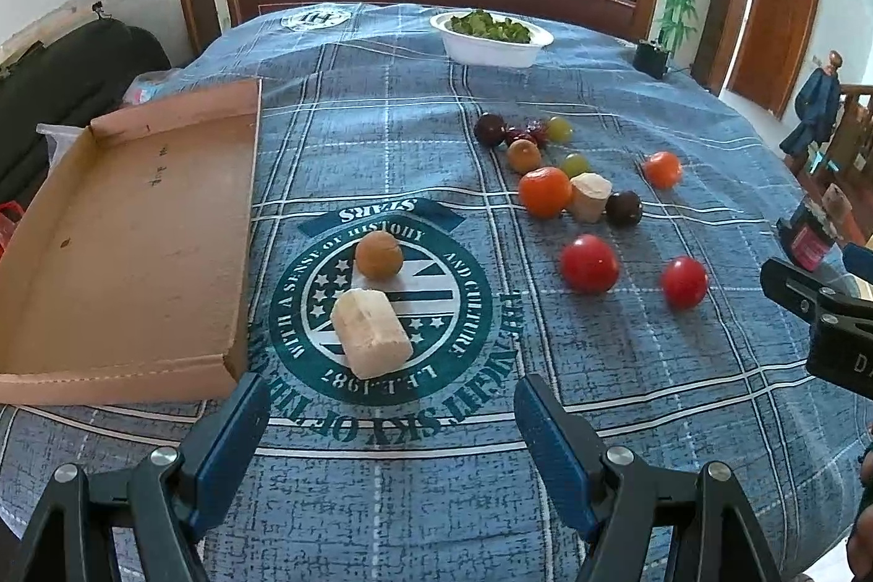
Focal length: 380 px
How far is the small brown round fruit seen at (377,252) from me, looking through this camera? Reply in plain English.

I'd say 19.9 cm.

Along the viewing direction, how far away is the shallow brown cardboard tray seen at (116,297)? Reply in plain English.

About 19.7 cm from the camera.

the small brown round fruit seen at (377,252) how wide
Reply in plain English.

About 2.5 cm.

Range to the blue plaid cloth seen at (391,523)? Reply in plain English.

Roughly 12.7 cm from the viewpoint.

